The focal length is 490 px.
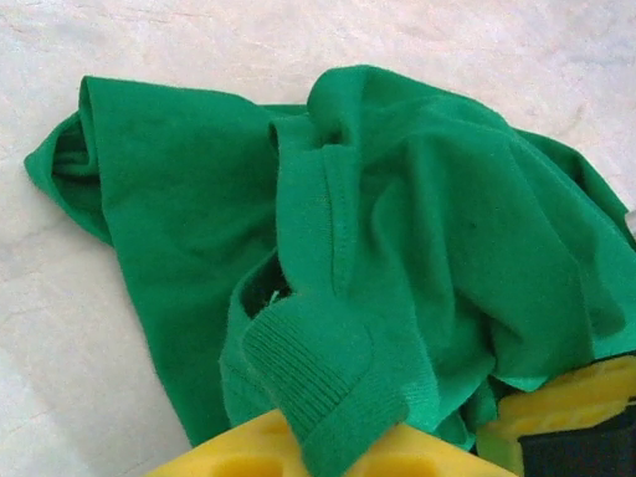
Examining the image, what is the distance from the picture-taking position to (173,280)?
0.707 ft

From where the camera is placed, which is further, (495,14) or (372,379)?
(495,14)

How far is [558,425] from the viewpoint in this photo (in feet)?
0.535

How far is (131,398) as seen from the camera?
0.201m

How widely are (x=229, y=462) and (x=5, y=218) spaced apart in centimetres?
18.8

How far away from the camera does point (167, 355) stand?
0.207m

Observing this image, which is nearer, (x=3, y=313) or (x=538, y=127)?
(x=3, y=313)

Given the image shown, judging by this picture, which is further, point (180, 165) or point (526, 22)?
point (526, 22)

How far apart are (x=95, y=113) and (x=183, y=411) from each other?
130 millimetres

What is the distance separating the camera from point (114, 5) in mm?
272

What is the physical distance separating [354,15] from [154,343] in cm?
27.1

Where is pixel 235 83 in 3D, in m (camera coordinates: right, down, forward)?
(-0.048, -0.090, 0.286)

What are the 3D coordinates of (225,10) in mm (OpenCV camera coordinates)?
(-58, -142, 305)

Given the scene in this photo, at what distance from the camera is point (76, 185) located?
211 mm

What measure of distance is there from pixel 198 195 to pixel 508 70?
1.013 feet

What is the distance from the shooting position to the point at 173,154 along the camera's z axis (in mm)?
220

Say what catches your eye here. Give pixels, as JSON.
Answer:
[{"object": "shirt", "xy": [426, 234]}]

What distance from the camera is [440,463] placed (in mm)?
67
